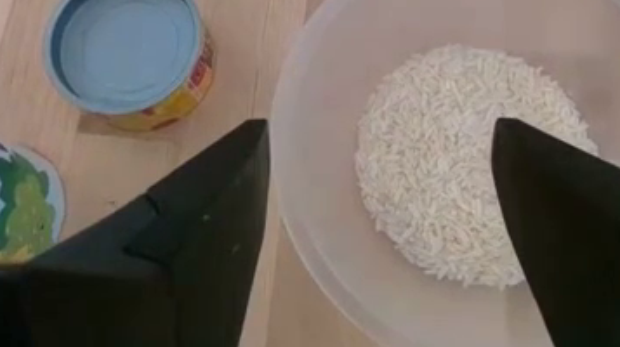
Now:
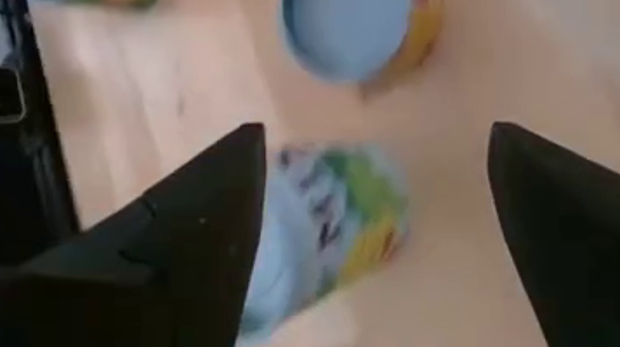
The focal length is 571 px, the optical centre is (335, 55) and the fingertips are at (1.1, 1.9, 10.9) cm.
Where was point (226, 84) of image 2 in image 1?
out of view
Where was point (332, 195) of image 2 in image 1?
out of view
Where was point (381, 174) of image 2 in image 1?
[49, 208]
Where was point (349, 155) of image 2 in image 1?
[35, 171]
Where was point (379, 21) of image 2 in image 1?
[143, 73]
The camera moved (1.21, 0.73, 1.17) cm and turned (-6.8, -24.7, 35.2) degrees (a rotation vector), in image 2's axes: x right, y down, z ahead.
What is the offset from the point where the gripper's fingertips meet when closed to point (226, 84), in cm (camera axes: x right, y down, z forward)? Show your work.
Same point in image 1: out of view, so can't triangulate
Depth ≈ 30.8 cm
Right of the camera = (x - centre x) · depth / focal length = (226 - 335) · 30.8 / 571 = -5.9 cm
Down from the camera = (y - centre y) · depth / focal length = (84 - 55) · 30.8 / 571 = 1.6 cm
From the fingertips = (right, down, depth) - fingertips = (-5.9, 1.6, 30.8) - (1.1, 1.9, 10.9) = (-7.0, -0.3, 19.9) cm
Would the fingertips close on that exact spot? no
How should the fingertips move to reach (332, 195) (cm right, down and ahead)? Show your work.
Same point in image 1: out of view, so can't triangulate
Depth ≈ 20.4 cm
Right of the camera = (x - centre x) · depth / focal length = (332 - 335) · 20.4 / 571 = -0.1 cm
Down from the camera = (y - centre y) · depth / focal length = (195 - 55) · 20.4 / 571 = 5.0 cm
From the fingertips = (right, down, depth) - fingertips = (-0.1, 5.0, 20.4) - (1.1, 1.9, 10.9) = (-1.2, 3.1, 9.5) cm
Would the fingertips close on that exact spot? no
